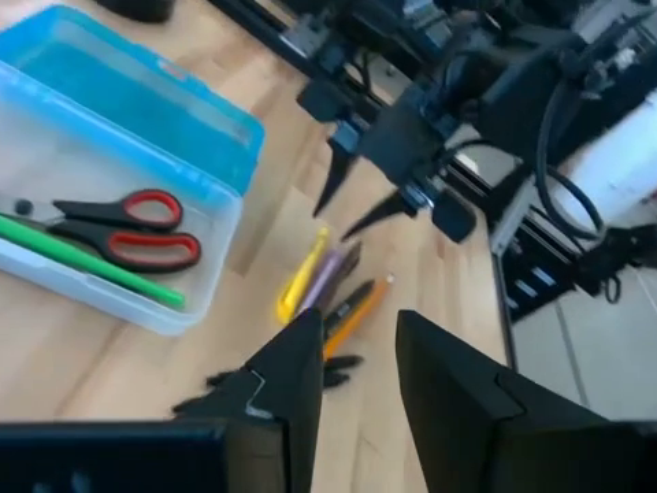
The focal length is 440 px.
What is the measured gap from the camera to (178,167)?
0.363 m

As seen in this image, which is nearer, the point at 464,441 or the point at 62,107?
the point at 464,441

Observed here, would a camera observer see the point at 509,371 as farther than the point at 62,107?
No

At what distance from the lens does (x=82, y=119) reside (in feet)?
1.134

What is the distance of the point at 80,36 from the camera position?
0.440 metres

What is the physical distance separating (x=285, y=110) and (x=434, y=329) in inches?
22.27

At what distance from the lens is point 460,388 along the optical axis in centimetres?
6.8

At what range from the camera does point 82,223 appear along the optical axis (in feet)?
0.951

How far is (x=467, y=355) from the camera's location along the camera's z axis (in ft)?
0.261

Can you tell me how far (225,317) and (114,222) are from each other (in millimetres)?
104

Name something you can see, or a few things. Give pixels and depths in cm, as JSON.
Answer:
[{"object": "green marker", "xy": [70, 247], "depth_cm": 27.5}]

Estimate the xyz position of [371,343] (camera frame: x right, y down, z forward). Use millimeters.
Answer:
(40, 89, 410)

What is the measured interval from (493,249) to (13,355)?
0.632 meters

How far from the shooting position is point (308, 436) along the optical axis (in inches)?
3.05

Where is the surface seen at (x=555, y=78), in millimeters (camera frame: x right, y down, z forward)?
(149, -110, 294)

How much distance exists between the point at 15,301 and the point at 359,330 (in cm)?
26.6

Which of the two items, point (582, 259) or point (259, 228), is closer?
point (259, 228)

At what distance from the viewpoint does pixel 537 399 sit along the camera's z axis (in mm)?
64
